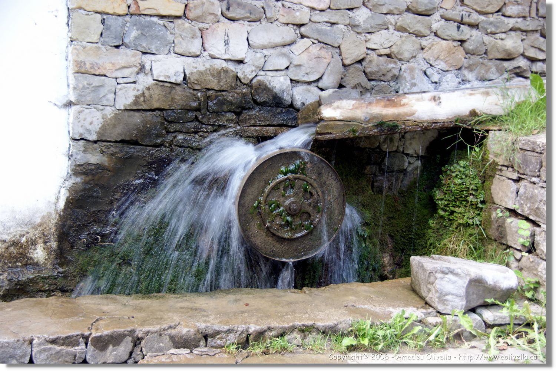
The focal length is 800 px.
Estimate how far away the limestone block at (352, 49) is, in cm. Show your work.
Endpoints: (351, 32), (351, 64)
Actual size ≈ 17.3 cm
Size in the image = 64 − 32 = 32 px
Distance from the camera = focal length × actual size ÷ size in the image = 800 × 17.3 ÷ 32 = 432.5 cm
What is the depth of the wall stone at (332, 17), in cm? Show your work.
Endpoints: (310, 15), (349, 18)
Actual size ≈ 24.9 cm
Size in the image = √((349 − 310)² + (18 − 15)²) = 39 px
Distance from the camera = focal length × actual size ÷ size in the image = 800 × 24.9 ÷ 39 = 510.8 cm
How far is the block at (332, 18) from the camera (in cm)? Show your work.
Endpoints: (311, 14), (349, 18)
Actual size ≈ 24.4 cm
Size in the image = √((349 − 311)² + (18 − 14)²) = 38 px
Distance from the camera = focal length × actual size ÷ size in the image = 800 × 24.4 ÷ 38 = 513.7 cm
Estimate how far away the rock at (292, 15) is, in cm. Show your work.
Endpoints: (278, 14), (309, 17)
Actual size ≈ 16.7 cm
Size in the image = √((309 − 278)² + (17 − 14)²) = 31 px
Distance from the camera = focal length × actual size ÷ size in the image = 800 × 16.7 ÷ 31 = 431.0 cm
